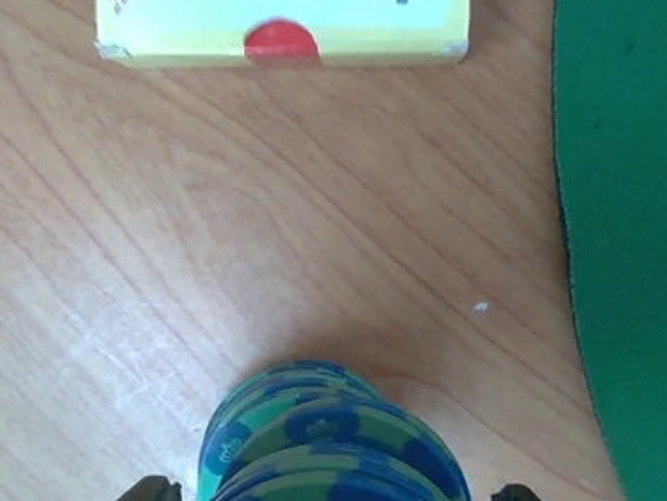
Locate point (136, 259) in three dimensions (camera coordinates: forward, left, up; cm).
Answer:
(14.8, 4.2, -0.2)

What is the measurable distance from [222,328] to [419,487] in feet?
0.24

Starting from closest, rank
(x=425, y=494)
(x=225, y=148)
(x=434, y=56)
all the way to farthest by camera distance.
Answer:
1. (x=425, y=494)
2. (x=434, y=56)
3. (x=225, y=148)

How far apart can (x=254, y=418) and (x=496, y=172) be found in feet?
0.22

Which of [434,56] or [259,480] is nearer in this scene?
[259,480]

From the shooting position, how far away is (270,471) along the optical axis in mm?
83

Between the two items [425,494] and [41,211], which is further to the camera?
[41,211]

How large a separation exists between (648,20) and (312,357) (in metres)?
0.09

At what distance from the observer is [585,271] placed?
14.0 centimetres

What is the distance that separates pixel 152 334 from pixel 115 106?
0.05 meters

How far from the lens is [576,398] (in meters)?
0.14

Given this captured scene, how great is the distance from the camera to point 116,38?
123 millimetres

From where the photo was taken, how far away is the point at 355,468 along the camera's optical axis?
0.08m

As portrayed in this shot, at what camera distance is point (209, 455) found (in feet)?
0.39

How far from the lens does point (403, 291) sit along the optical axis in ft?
0.47

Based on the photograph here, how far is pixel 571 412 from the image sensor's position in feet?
0.48

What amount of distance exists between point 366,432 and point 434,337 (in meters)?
0.05

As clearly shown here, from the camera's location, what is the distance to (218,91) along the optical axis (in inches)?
5.64

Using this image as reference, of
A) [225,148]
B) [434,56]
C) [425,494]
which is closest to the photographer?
[425,494]

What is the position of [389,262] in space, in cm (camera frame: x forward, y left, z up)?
(14.4, -1.2, -0.3)

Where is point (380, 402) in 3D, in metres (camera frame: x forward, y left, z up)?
(0.109, -0.007, -0.024)

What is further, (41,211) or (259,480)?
(41,211)

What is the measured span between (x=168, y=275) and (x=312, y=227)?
33 mm
